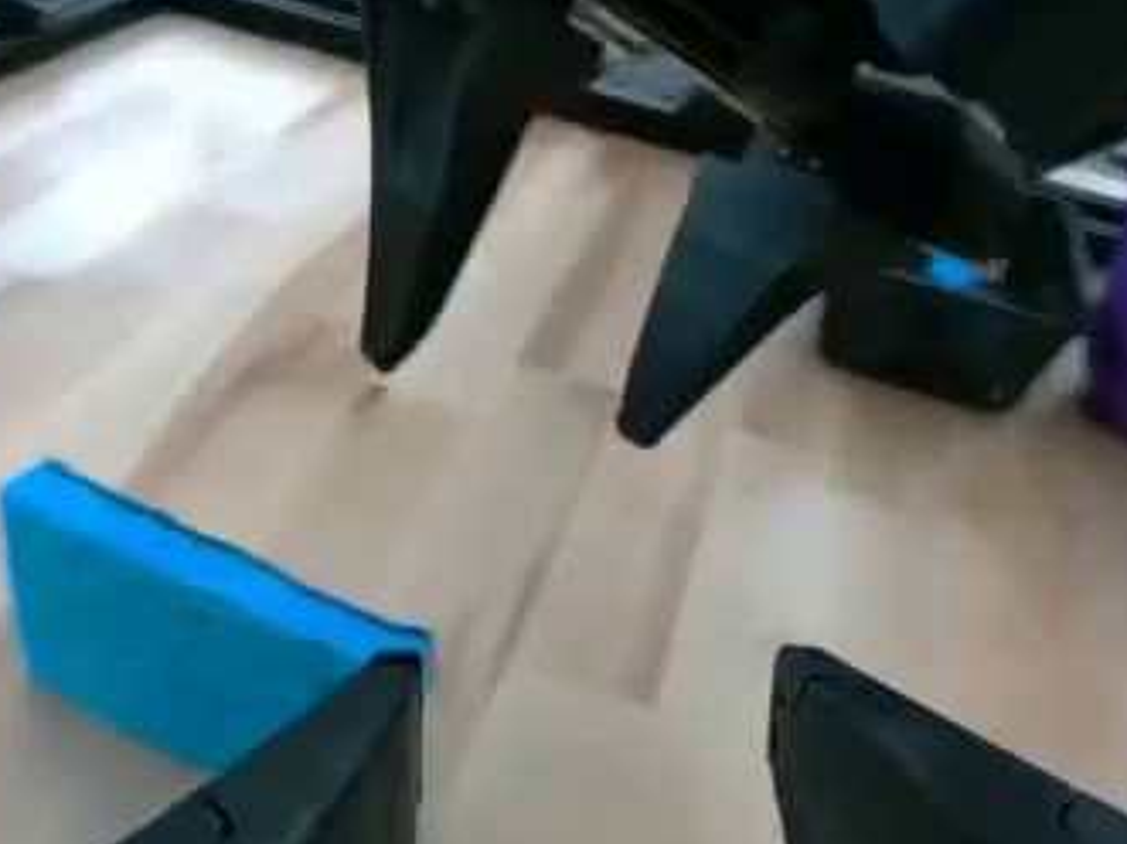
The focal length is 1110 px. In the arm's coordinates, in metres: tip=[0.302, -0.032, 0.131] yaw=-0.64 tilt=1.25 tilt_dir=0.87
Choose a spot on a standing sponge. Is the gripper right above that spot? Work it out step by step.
Standing sponge: pixel (185, 634)
Going straight down, the gripper lands: below the image
Error right in the image ≈ -0.062 m
Error up in the image ≈ 0.096 m
Image right, in the arm's axes = (cos(yaw), sin(yaw)) = (cos(-0.64), sin(-0.64)) = (0.802, -0.597)
Image up, in the arm's axes = (-sin(yaw), cos(yaw)) = (0.597, 0.802)
Move = error right × image right + error up × image up = -0.062 × (0.802, -0.597) + 0.096 × (0.597, 0.802) = (0.008, 0.114) m
Target = tip + move = (0.302, -0.032) + (0.008, 0.114) = (0.310, 0.082) m
Length of the move = √(0.008² + 0.114²) = 0.114 m
Lined up (within 0.02 m)? 0.114 ≥ 0.02, so no
